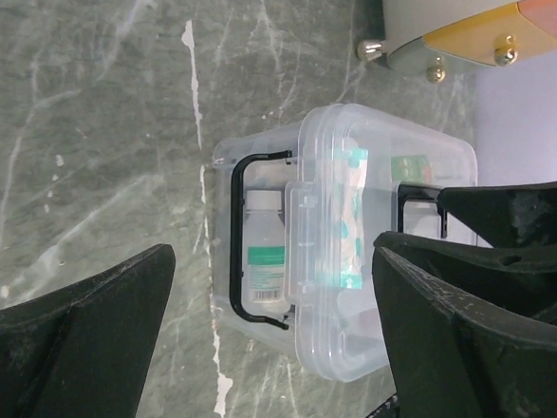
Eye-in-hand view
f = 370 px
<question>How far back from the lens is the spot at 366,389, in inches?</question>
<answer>About 18.0 inches.</answer>
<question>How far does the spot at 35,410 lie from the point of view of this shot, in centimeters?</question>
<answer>The depth is 7.1 centimeters.</answer>
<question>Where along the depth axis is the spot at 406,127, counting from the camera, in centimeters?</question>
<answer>26.8 centimeters or so.</answer>
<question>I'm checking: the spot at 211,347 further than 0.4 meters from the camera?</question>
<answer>No.</answer>
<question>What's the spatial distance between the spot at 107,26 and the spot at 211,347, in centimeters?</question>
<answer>~25.1 centimeters</answer>
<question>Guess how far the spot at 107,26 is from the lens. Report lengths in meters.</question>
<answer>The spot at 107,26 sits about 0.250 meters away.</answer>
